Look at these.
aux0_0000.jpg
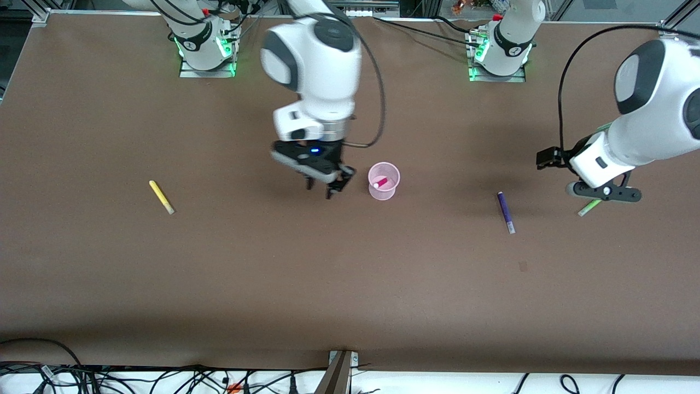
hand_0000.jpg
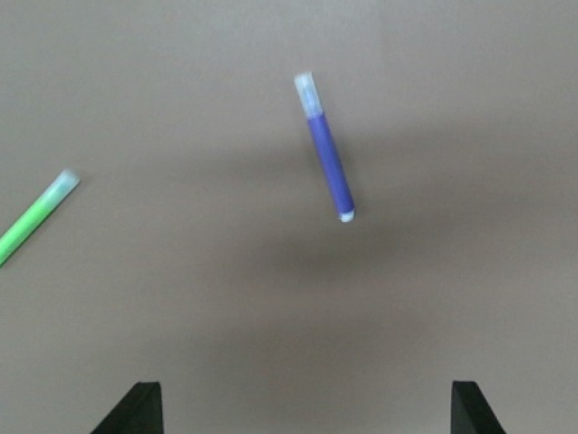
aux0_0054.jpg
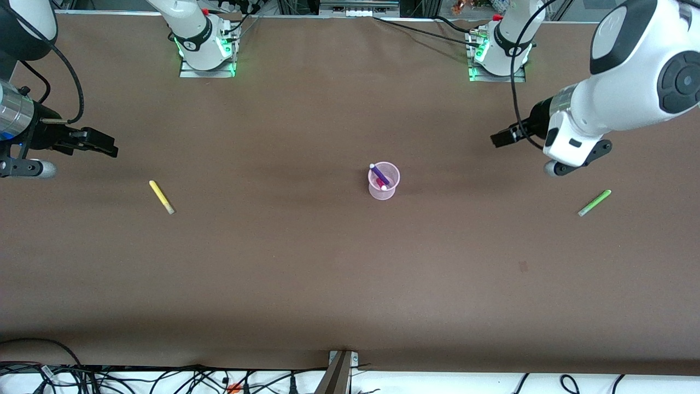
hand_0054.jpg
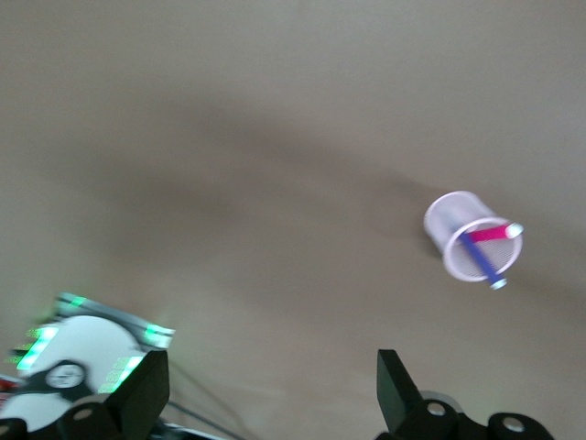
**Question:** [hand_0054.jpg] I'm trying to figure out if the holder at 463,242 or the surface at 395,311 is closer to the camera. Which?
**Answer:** the holder at 463,242

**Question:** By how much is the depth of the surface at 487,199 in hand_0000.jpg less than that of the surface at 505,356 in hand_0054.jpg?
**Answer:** 210 mm

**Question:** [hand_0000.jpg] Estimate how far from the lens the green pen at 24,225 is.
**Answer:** 468 mm

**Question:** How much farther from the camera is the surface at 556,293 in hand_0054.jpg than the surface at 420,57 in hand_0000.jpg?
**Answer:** 177 mm

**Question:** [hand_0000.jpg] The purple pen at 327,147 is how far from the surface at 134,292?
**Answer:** 234 mm

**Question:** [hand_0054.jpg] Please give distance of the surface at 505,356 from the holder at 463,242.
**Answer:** 333 mm

